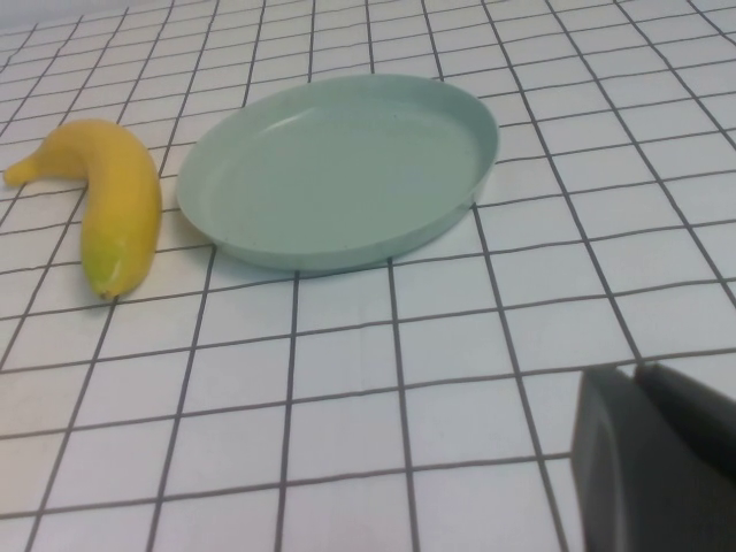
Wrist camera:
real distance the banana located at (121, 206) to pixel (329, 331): 12.9cm
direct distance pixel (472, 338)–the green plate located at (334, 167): 15.2cm
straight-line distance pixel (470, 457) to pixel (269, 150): 24.3cm
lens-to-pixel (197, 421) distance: 28.2cm
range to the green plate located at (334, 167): 39.7cm
